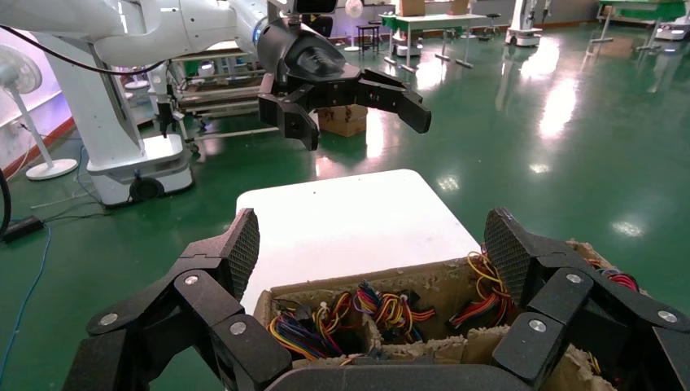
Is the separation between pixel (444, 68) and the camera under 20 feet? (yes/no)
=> Yes.
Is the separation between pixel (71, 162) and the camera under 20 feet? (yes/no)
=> Yes.
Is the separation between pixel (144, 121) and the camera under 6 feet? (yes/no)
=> No.
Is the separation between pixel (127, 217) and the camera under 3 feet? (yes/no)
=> No.
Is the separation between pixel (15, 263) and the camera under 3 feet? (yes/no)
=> No.
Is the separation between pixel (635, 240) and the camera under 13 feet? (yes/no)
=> Yes.
